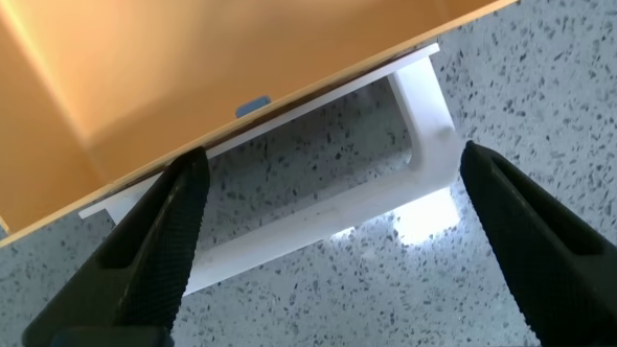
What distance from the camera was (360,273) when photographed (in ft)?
0.625

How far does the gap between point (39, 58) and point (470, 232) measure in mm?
235

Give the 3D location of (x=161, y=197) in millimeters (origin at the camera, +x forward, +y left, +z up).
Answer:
(93, 40, -6)

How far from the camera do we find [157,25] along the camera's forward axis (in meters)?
0.159

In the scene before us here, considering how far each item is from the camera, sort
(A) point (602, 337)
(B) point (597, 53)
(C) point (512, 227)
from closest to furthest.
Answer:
(A) point (602, 337), (C) point (512, 227), (B) point (597, 53)

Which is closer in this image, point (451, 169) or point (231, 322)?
point (451, 169)

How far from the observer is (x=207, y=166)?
0.387 feet

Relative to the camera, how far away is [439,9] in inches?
6.04

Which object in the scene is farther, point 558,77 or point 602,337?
point 558,77

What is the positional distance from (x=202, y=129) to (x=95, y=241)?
96 millimetres

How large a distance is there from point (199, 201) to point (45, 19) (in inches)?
5.12

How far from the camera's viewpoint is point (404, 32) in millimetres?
154

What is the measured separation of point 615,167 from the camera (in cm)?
17.0

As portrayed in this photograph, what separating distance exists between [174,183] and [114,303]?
0.130 ft

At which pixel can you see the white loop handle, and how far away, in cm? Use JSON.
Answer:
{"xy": [315, 218], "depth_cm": 14.6}

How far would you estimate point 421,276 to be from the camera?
18.9cm

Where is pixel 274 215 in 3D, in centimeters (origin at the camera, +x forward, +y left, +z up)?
(18.4, 1.8, -2.3)

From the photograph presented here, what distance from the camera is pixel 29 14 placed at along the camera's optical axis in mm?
157
